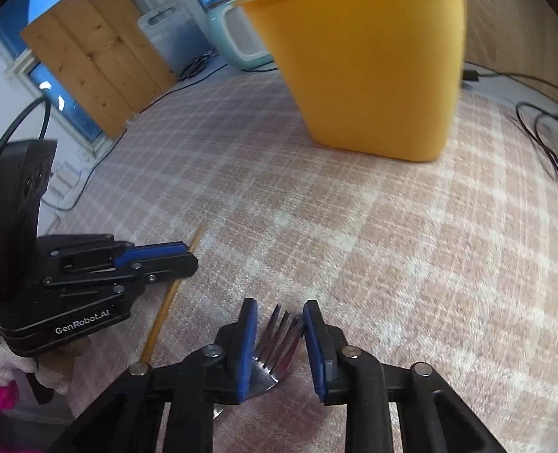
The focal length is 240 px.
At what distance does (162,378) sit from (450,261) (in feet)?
0.504

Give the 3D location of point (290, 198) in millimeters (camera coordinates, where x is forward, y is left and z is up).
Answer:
(179, -8, 21)

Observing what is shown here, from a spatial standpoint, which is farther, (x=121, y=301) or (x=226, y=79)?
(x=226, y=79)

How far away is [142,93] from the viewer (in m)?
0.472

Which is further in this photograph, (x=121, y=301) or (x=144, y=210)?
(x=144, y=210)

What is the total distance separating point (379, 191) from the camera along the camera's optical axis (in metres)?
0.156

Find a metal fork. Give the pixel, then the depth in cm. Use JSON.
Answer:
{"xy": [279, 341], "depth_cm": 12.4}

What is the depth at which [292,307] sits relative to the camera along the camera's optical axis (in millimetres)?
136

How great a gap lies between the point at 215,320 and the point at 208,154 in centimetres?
17.8

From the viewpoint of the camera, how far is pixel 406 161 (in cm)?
16.1

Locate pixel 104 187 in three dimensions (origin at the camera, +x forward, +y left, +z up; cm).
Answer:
(33.9, 30.4, 7.3)

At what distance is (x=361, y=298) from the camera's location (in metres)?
0.126

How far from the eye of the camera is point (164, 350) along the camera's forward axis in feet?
0.485

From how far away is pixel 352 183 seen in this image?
0.167 metres

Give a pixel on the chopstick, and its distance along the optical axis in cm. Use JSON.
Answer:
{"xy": [163, 310], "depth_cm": 16.6}

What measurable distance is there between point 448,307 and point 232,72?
475 mm

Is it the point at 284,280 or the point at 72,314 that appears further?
the point at 284,280

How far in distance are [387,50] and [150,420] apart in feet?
0.594

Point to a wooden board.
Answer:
(96, 50)

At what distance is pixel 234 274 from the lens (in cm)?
16.2
